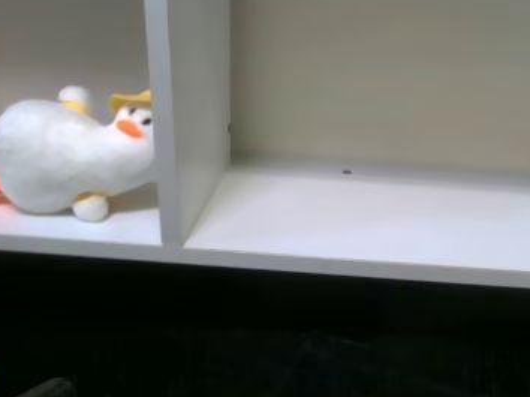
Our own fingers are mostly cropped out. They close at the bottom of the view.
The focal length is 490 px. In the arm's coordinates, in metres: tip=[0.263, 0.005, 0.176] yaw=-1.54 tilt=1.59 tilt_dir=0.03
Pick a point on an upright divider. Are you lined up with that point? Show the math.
Upright divider: at (186, 102)
Where the gripper would land if it went straight down: below the image
Gap right in the image: about -0.084 m
Gap up in the image: about 0.235 m
Image right, in the arm's axes = (cos(yaw), sin(yaw)) = (cos(-1.54), sin(-1.54)) = (0.031, -1.000)
Image up, in the arm's axes = (-sin(yaw), cos(yaw)) = (1.000, 0.031)
Move = gap right * image right + gap up * image up = -0.084 * (0.031, -1.000) + 0.235 * (1.000, 0.031) = (0.232, 0.091) m
Goal = tip + move = (0.263, 0.005) + (0.232, 0.091) = (0.495, 0.096) m
Length of the move = sqrt(0.232^2 + 0.091^2) = 0.249 m
Lined up (within 0.02 m)? 0.249 >= 0.02, so no
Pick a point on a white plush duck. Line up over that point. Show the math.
White plush duck: at (63, 155)
Where the gripper would land if it went straight down: below the image
Gap right in the image: about -0.160 m
Gap up in the image: about 0.220 m
Image right, in the arm's axes = (cos(yaw), sin(yaw)) = (cos(-1.54), sin(-1.54)) = (0.031, -1.000)
Image up, in the arm's axes = (-sin(yaw), cos(yaw)) = (1.000, 0.031)
Move = gap right * image right + gap up * image up = -0.160 * (0.031, -1.000) + 0.220 * (1.000, 0.031) = (0.215, 0.167) m
Goal = tip + move = (0.263, 0.005) + (0.215, 0.167) = (0.478, 0.172) m
Length of the move = sqrt(0.215^2 + 0.167^2) = 0.272 m
Lined up to begin with (within 0.02 m)? 0.272 >= 0.02, so no
